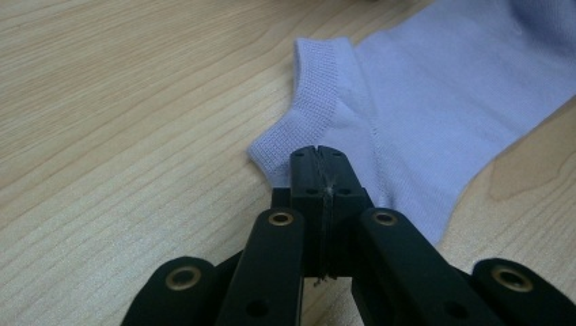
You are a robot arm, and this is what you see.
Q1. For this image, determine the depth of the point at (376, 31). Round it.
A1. 16 centimeters

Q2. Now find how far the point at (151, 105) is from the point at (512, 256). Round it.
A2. 15 centimeters

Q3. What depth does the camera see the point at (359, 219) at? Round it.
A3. 7 centimeters

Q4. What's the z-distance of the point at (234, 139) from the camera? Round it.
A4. 12 centimeters

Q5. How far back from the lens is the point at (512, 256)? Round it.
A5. 11 centimeters

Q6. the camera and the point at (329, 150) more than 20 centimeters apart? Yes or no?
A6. no

